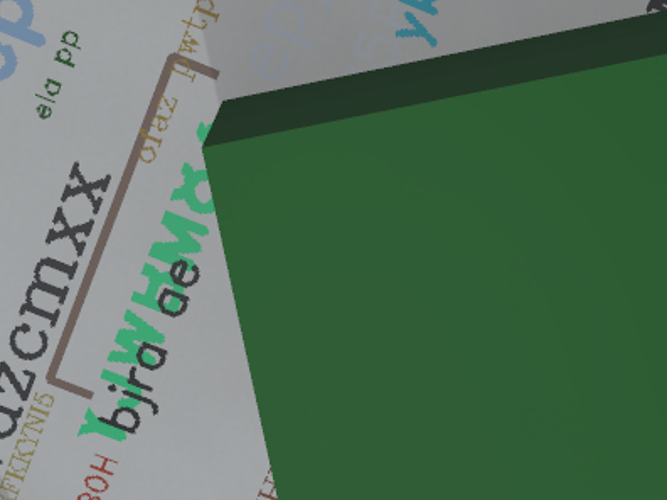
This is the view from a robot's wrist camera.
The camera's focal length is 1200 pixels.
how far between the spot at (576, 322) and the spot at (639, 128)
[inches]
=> 0.9 inches
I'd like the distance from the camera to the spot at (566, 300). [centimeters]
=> 14.0 centimeters
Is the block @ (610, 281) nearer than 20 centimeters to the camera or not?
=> Yes
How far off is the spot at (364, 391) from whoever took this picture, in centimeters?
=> 14.1 centimeters
